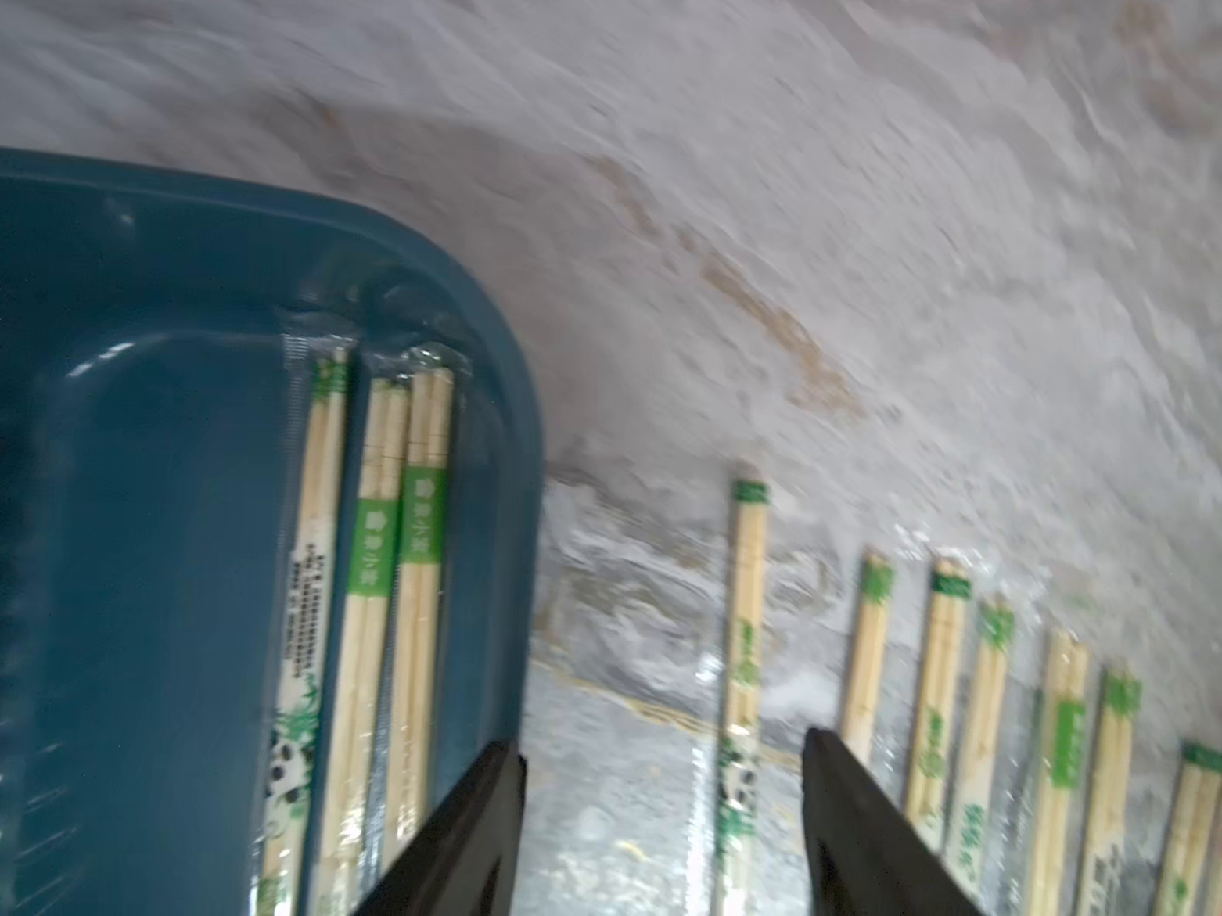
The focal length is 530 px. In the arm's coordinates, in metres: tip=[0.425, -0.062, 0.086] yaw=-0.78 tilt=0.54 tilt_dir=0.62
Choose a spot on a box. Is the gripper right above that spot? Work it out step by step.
Box: at (166, 546)
Where the gripper would land: (638, 645)
Error right in the image ≈ -0.137 m
Error up in the image ≈ 0.030 m
Image right, in the arm's axes = (cos(yaw), sin(yaw)) = (cos(-0.78), sin(-0.78)) = (0.711, -0.703)
Image up, in the arm's axes = (-sin(yaw), cos(yaw)) = (0.703, 0.711)
Move = error right · image right + error up · image up = -0.137 · (0.711, -0.703) + 0.030 · (0.703, 0.711) = (-0.076, 0.118) m
Goal = tip + move = (0.425, -0.062) + (-0.076, 0.118) = (0.349, 0.056) m
Distance to move = √((-0.076)² + 0.118²) = 0.140 m
Lined up (within 0.02 m)? 0.140 ≥ 0.02, so no
